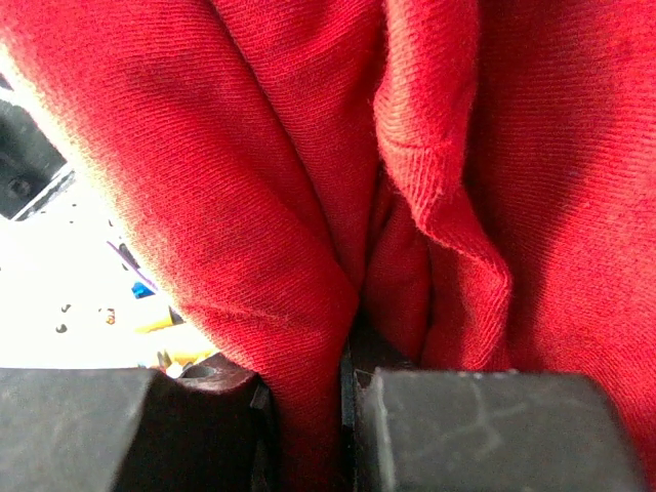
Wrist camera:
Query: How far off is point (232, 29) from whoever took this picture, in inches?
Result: 2.8
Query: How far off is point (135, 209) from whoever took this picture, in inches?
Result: 2.8
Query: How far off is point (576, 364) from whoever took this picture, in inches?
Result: 2.7
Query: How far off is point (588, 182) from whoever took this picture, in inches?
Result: 2.2
